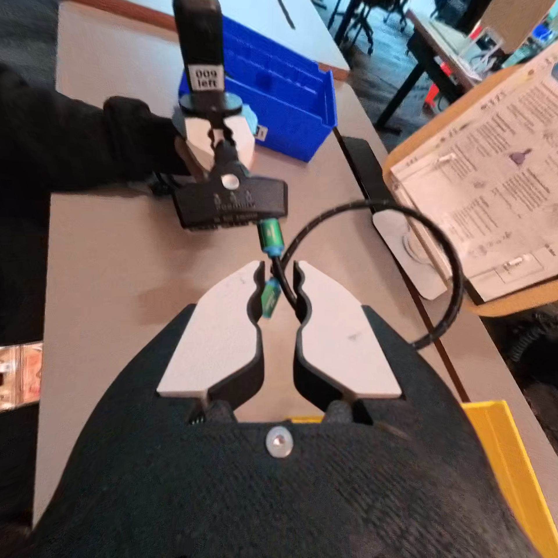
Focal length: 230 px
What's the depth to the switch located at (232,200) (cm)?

About 19.9 cm.

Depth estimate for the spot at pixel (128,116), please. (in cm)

About 30.5 cm.

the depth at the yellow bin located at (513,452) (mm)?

About 298 mm.

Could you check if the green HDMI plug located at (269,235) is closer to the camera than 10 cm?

No.

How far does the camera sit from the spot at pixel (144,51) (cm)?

About 50.0 cm.

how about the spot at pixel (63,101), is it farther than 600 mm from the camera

No.

